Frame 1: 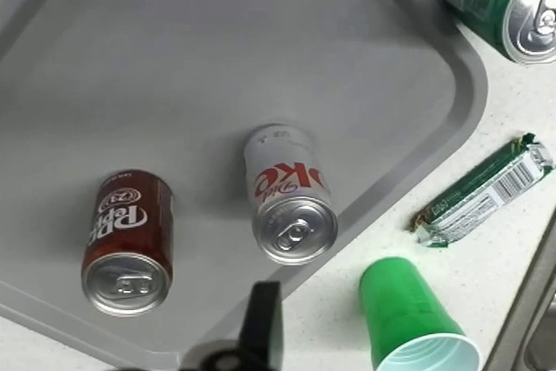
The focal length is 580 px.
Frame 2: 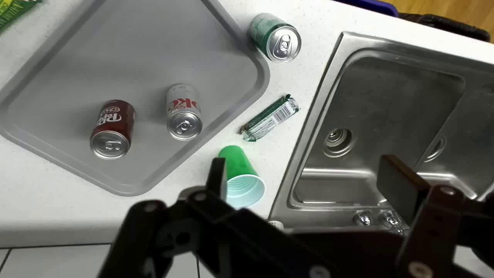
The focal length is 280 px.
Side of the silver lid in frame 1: right.
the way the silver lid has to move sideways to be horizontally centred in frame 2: right.
